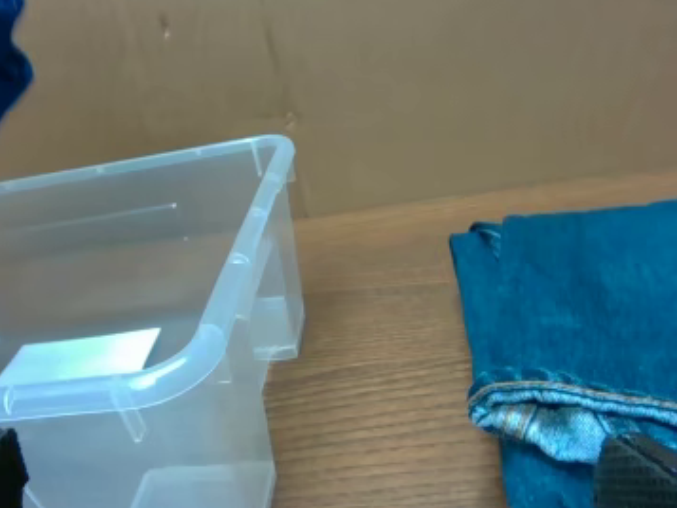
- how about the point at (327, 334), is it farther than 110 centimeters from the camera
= No.
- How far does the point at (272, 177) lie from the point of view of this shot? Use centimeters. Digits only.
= 37.2
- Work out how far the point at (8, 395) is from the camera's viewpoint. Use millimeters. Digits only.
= 213
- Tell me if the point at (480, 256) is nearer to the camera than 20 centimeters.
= No.
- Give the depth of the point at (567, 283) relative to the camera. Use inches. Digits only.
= 13.9
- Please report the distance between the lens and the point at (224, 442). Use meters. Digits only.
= 0.244
